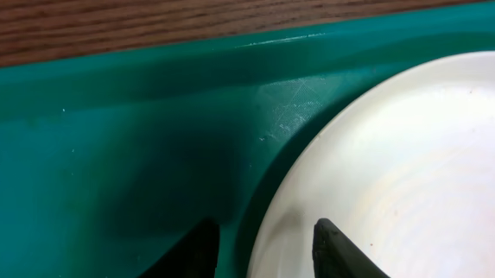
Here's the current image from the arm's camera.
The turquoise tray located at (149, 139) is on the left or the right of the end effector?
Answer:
Left
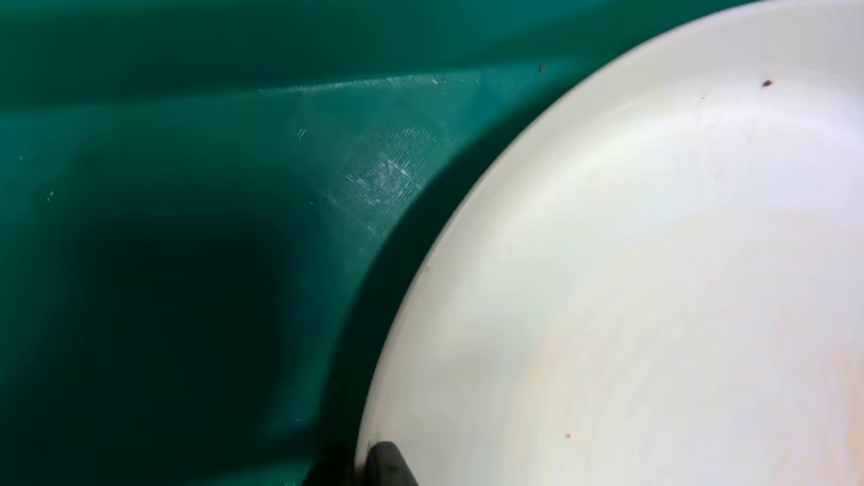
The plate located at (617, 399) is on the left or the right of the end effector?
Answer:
Right
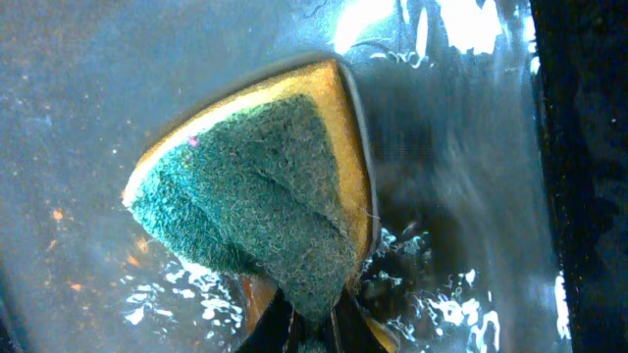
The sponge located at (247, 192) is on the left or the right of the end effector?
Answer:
Left
